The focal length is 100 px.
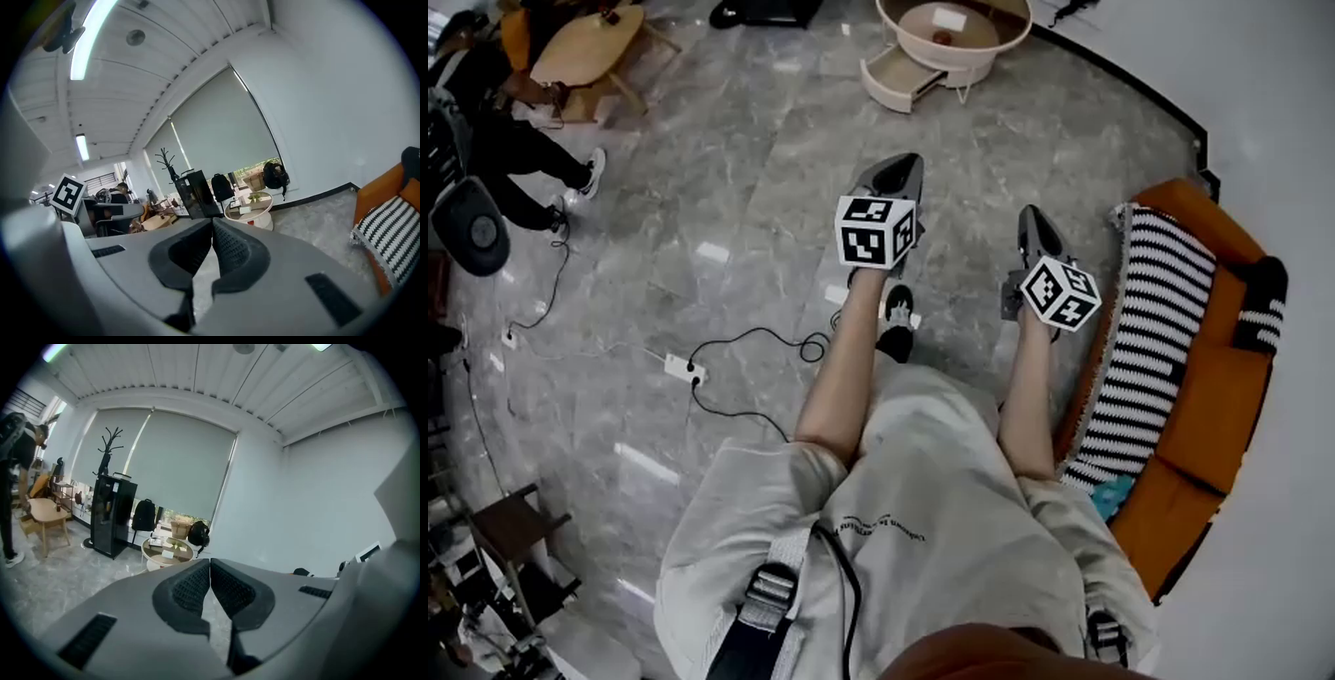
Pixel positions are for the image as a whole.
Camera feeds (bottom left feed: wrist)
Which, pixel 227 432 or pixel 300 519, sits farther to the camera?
pixel 227 432

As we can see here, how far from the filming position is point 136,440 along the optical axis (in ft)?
4.735

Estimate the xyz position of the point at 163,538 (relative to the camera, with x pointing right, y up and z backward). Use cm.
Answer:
(-66.8, -40.4, -131.7)

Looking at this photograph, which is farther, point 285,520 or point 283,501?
point 283,501

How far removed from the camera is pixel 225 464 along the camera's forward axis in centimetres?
184.6

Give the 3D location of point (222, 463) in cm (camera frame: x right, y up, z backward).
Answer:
(23.1, 91.7, -182.9)

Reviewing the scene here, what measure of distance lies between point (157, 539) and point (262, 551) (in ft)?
6.393

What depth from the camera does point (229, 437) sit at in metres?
1.787

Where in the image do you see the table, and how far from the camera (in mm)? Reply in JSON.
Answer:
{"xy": [169, 553], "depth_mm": 939}

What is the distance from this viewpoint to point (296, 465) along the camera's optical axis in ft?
4.848

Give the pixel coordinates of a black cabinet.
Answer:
(112,516)

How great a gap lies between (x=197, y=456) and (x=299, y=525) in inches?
84.09

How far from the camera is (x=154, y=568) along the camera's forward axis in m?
1.014

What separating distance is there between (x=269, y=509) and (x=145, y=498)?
239.6 cm

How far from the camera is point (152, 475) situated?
1598mm

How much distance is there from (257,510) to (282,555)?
3.045 feet

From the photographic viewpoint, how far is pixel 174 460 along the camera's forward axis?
164.4 centimetres

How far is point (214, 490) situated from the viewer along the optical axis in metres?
1.854

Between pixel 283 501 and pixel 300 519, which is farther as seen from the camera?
pixel 283 501
